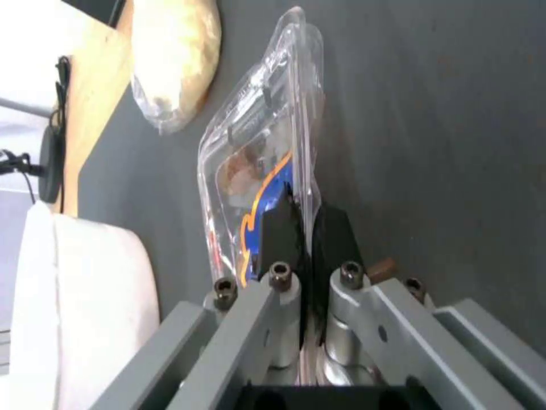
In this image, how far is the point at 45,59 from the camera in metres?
0.67

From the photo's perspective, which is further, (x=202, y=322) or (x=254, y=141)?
(x=254, y=141)

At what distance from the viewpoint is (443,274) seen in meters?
0.12

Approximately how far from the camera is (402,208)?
13.5 cm

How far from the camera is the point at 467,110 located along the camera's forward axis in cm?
11.9

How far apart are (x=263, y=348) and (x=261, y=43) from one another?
0.18m

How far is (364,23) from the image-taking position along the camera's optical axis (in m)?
0.15

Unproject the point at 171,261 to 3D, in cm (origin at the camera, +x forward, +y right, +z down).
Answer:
(27.3, -10.1, 4.2)

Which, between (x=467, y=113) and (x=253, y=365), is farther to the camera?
(x=467, y=113)

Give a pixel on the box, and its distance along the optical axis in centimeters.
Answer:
(255, 142), 15.6 centimeters

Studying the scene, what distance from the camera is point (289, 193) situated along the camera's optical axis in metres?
0.13

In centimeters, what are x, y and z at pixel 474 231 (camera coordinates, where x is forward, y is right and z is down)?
(11.5, 8.4, 0.8)

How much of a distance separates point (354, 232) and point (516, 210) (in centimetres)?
6.7

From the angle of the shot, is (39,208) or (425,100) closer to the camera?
(425,100)

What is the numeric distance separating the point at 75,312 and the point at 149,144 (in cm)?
15.9

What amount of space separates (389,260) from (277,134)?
7.4cm

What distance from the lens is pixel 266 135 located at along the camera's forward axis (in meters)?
0.15

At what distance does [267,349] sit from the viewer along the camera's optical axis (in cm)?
8.0
